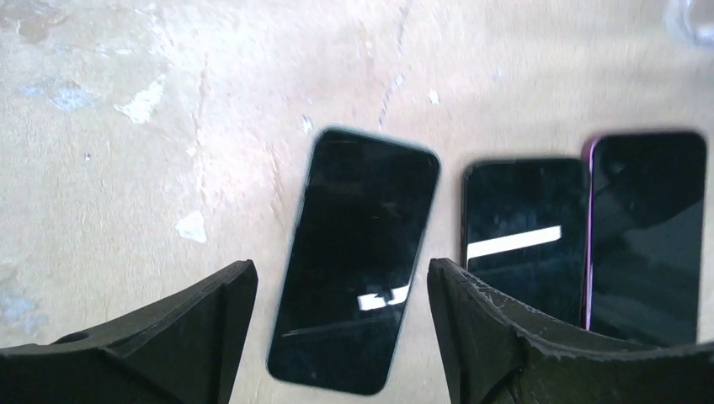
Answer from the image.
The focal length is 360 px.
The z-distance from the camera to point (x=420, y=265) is 21.0cm.
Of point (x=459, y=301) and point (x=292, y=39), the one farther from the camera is point (x=292, y=39).
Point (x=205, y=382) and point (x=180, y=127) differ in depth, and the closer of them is point (x=205, y=382).
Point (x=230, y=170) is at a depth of 19.7cm.
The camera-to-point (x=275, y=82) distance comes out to 19.2cm.
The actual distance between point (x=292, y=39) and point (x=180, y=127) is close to 7.6cm.
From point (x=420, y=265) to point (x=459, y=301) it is 9.9cm.
